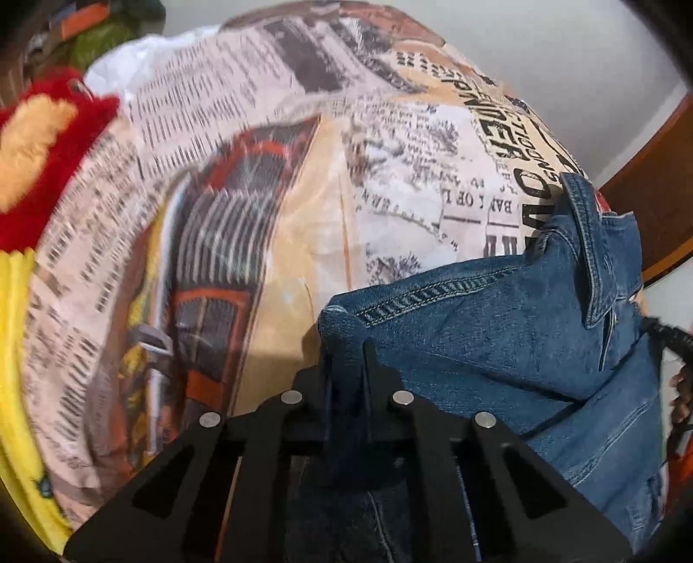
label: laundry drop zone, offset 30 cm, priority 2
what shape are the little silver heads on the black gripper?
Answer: They're round.
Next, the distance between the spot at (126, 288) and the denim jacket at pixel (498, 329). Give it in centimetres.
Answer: 19.7
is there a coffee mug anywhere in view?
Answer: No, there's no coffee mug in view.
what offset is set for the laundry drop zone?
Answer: 30 cm
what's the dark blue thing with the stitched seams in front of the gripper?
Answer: a denim jacket
